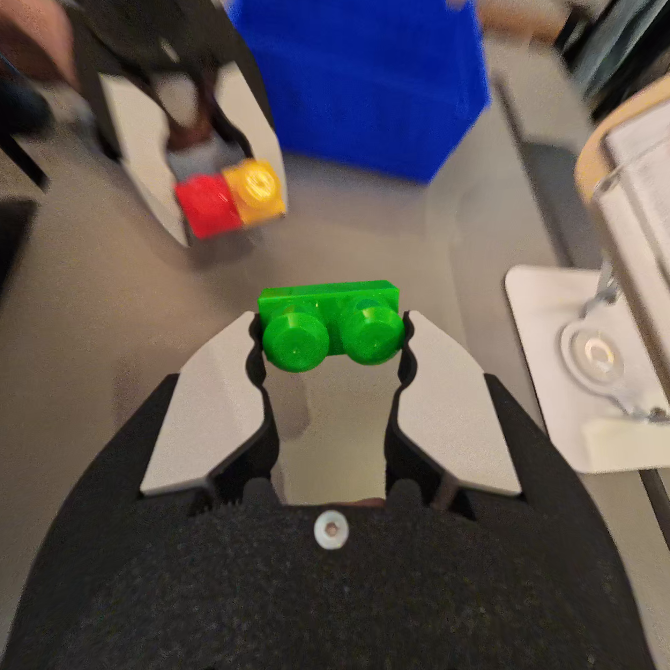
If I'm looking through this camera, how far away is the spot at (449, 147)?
31.5 cm

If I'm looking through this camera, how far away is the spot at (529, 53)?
54.5 cm

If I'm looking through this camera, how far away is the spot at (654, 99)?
20.9 cm

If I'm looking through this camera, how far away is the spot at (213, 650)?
3.7 cm

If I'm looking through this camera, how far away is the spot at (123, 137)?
17.0 cm

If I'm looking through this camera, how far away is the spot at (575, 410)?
28.9 cm

